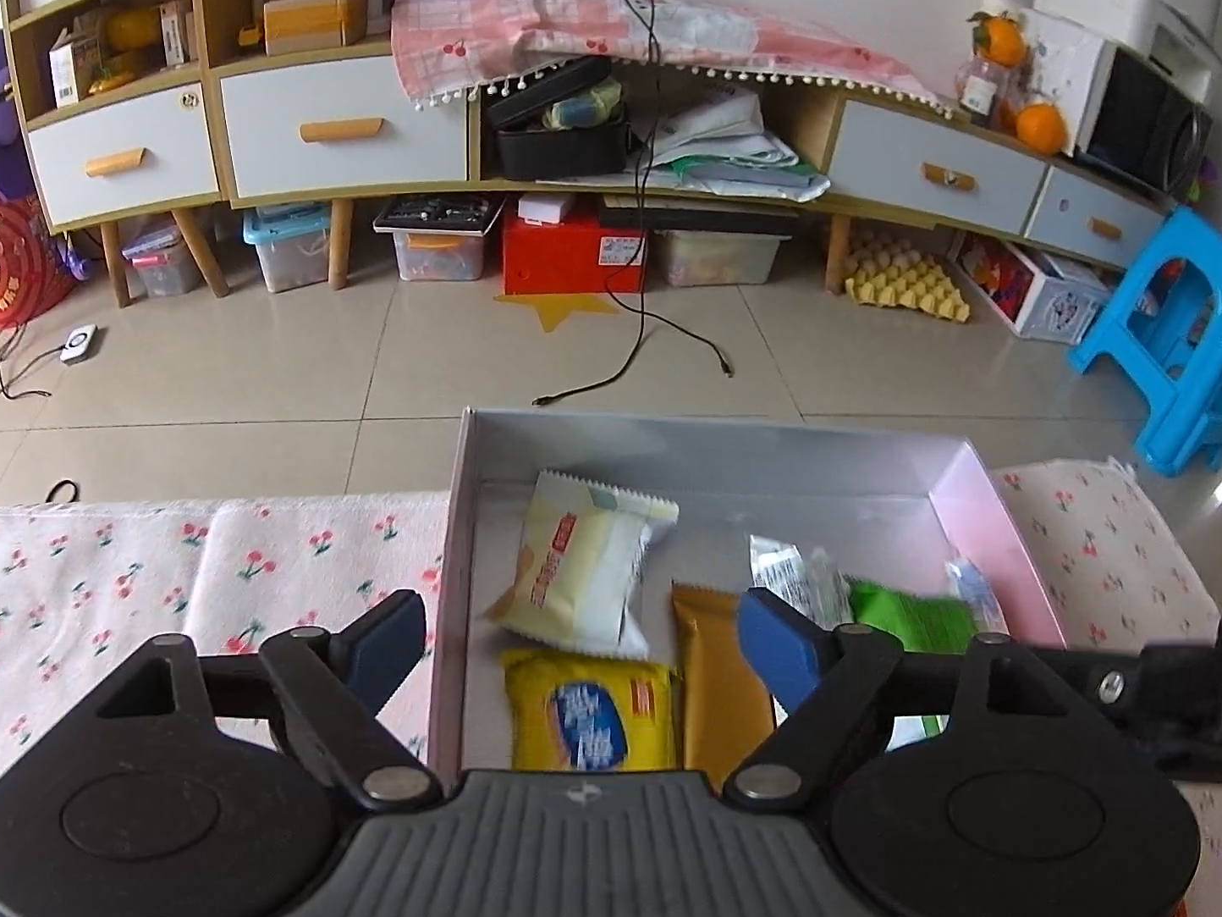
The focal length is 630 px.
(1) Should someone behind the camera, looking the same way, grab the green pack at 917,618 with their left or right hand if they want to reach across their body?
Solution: left
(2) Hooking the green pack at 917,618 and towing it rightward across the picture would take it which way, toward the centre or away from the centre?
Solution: away from the centre
